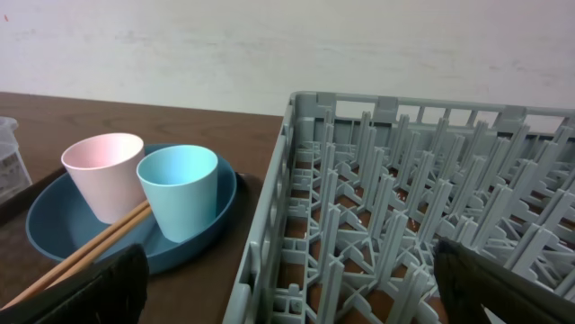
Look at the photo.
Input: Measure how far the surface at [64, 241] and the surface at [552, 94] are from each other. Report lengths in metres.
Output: around 0.756 m
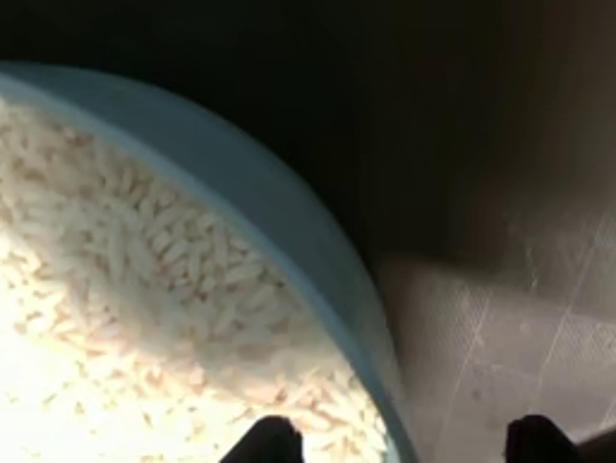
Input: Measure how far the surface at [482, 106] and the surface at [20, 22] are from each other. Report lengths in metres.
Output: around 0.071 m
